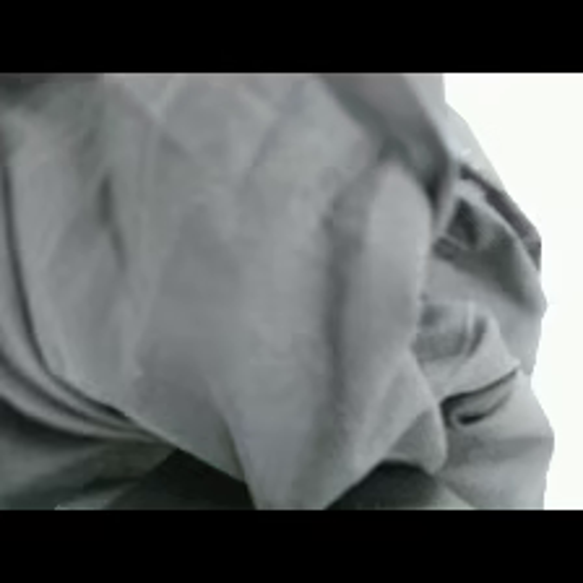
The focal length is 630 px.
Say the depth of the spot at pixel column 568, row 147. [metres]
0.676 m
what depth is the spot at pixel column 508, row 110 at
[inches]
27.1 in
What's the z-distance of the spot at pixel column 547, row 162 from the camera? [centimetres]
66.9 cm
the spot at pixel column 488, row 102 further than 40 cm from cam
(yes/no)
yes
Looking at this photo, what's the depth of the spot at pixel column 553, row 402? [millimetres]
562 mm
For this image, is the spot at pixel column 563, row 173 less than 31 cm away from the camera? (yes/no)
no
